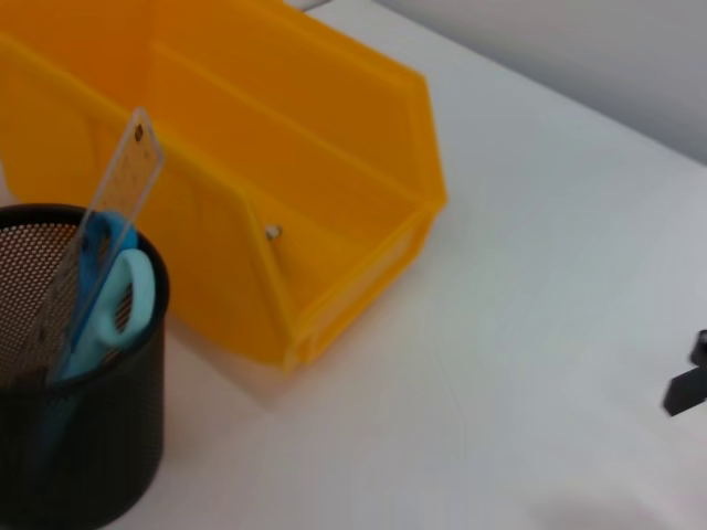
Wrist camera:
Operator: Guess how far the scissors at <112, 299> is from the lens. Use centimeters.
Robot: 23.3 centimetres
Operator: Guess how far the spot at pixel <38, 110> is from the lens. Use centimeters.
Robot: 31.2 centimetres
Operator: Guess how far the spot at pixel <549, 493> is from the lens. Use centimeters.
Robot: 32.3 centimetres
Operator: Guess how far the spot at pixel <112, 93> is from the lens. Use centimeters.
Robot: 41.4 centimetres
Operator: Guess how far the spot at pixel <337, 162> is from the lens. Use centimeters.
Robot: 38.4 centimetres
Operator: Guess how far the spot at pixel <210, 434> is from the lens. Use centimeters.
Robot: 31.0 centimetres
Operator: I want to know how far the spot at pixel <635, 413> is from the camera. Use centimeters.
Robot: 36.8 centimetres
